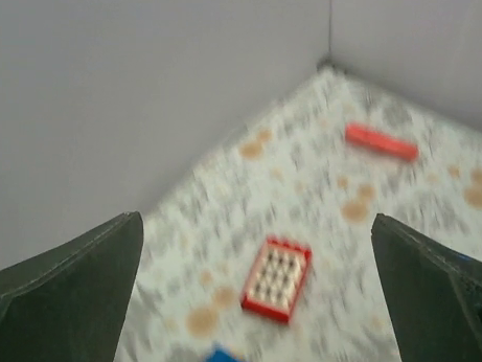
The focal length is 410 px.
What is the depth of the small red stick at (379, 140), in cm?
64.2
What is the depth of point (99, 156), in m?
0.53
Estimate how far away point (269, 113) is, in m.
0.75
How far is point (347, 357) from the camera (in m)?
0.48
